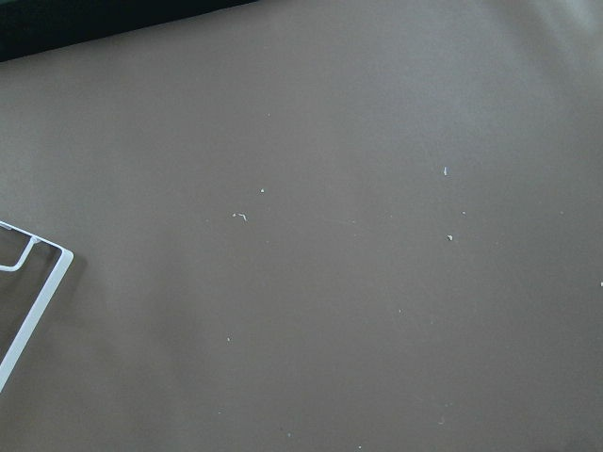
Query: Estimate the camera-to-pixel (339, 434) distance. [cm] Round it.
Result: 30
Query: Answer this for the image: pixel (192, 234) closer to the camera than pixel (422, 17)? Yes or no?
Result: Yes
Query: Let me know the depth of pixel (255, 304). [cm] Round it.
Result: 32
